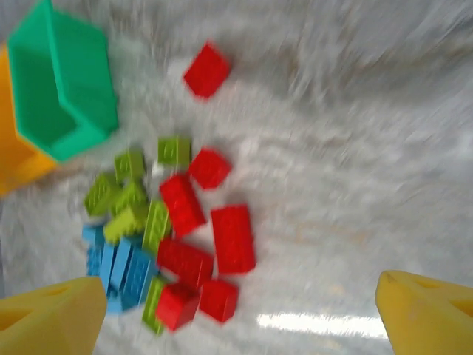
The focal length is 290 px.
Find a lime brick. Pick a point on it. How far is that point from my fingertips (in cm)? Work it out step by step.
Where the fingertips would meet: pixel (240, 287), depth ≈ 9.3 cm
Lime brick: pixel (158, 222), depth ≈ 34.1 cm
Ahead = object depth - fingertip depth = 34.1 - 9.3 = 24.8 cm
Right of the fingertips ≈ -9.4 cm
Down from the fingertips ≈ 1.7 cm
Straight-line distance = sqrt(ahead^2 + right^2 + down^2) = sqrt(24.8^2 + (-9.4)^2 + 1.7^2) = 26.6 cm
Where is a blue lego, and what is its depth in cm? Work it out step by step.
Position in the image: (92, 234)
Opposite edges: (93, 227), (93, 244)
Apparent size = 244 - 227 = 17 px
True size ≈ 2.3 cm
Depth = focal length * true size / apparent size = 290 * 2.3 / 17 = 39.2 cm
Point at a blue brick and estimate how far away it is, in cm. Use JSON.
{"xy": [142, 269], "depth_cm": 34.0}
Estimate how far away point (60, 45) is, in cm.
34.3
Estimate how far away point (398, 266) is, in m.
0.215
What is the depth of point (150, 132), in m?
0.362
